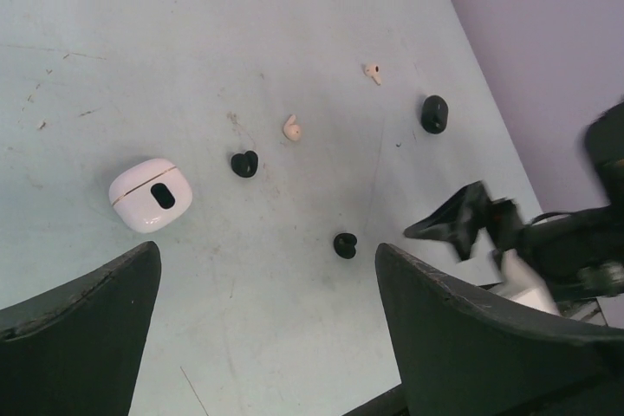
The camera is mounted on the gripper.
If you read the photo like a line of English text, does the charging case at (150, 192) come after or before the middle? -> Before.
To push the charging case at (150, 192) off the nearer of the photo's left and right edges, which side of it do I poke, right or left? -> Right.
